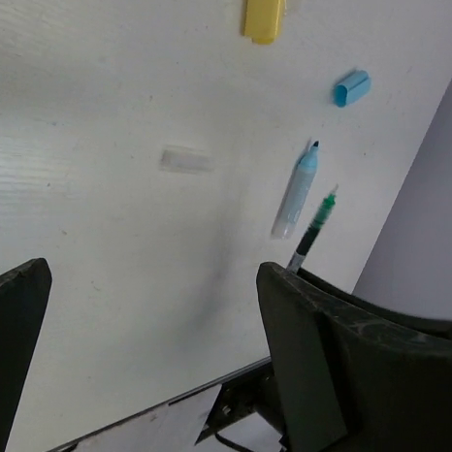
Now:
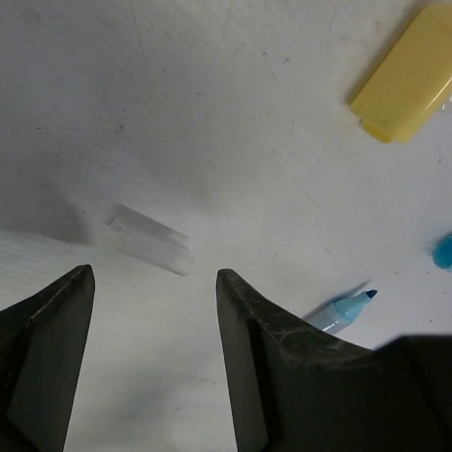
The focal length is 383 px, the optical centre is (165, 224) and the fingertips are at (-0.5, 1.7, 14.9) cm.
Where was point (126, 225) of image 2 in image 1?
[171, 156]
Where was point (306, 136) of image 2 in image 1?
[233, 61]
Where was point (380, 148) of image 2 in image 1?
[270, 49]
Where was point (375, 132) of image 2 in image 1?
[263, 40]
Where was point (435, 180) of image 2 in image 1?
[307, 55]
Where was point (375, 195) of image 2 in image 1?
[282, 79]
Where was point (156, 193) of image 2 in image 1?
[179, 129]
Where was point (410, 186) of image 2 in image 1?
[296, 65]
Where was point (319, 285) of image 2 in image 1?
[285, 155]
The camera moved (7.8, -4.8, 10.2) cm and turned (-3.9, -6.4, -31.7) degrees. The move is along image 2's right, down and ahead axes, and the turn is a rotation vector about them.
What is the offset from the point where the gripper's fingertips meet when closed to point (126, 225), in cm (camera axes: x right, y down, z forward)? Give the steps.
In image 1: (171, 156)
Lens distortion: small
With the camera's turn undone = (171, 156) rotated by (3.9, 6.4, 31.7) degrees = (255, 154)
Shift in x = 255 - 126 = 129 px
Pixels from centre = 255 - 165 = 90 px
Depth = (focal length * move right - pixels from centre * move ahead) / shift = (383 * 7.8 - 90 * 10.2) / 129 = (2987.4 - 918) / 129 = 2069.4 / 129 = 16.0 cm
Right of the camera = (x - centre x) * depth / focal length = (126 - 165) * 16.0 / 383 = -1.6 cm
Down from the camera = (y - centre y) * depth / focal length = (225 - 224) * 16.0 / 383 = 0.0 cm
Offset = (right, down, depth) - fingertips = (-1.6, 0.0, 16.0) - (-0.5, 1.7, 14.9) = (-1.1, -1.7, 1.1) cm
Between the fingers? no
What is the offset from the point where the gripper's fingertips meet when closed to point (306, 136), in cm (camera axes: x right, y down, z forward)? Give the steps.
In image 1: (233, 61)
Lens distortion: small
With the camera's turn undone = (233, 61) rotated by (3.9, 6.4, 31.7) degrees = (368, 100)
Shift in x = 368 - 306 = 62 px
Pixels from centre = 368 - 165 = 203 px
Depth = (focal length * move right - pixels from centre * move ahead) / shift = (383 * 7.8 - 203 * 10.2) / 62 = (2987.4 - 2070.6) / 62 = 916.8 / 62 = 14.8 cm
Right of the camera = (x - centre x) * depth / focal length = (306 - 165) * 14.8 / 383 = 5.4 cm
Down from the camera = (y - centre y) * depth / focal length = (136 - 224) * 14.8 / 383 = -3.4 cm
Offset = (right, down, depth) - fingertips = (5.4, -3.4, 14.8) - (-0.5, 1.7, 14.9) = (5.9, -5.1, -0.1) cm
Between the fingers? no
